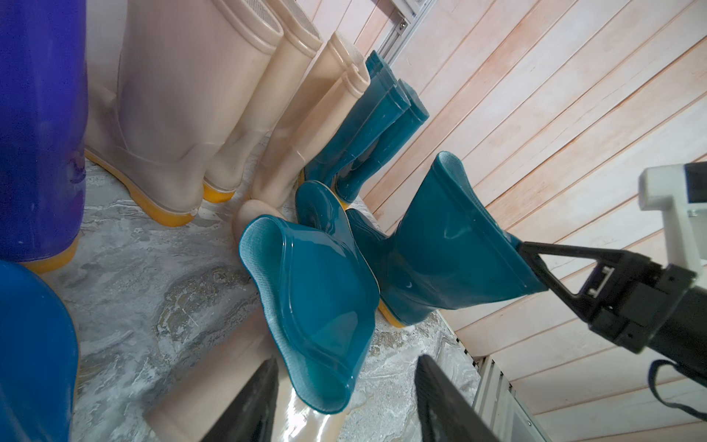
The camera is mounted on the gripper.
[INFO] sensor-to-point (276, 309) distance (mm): 201
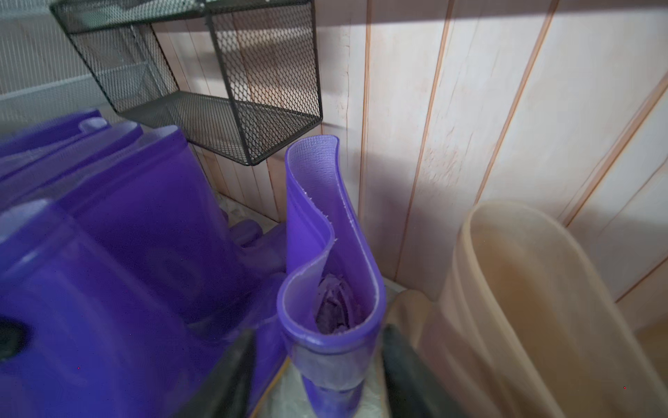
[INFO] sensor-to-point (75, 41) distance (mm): 315
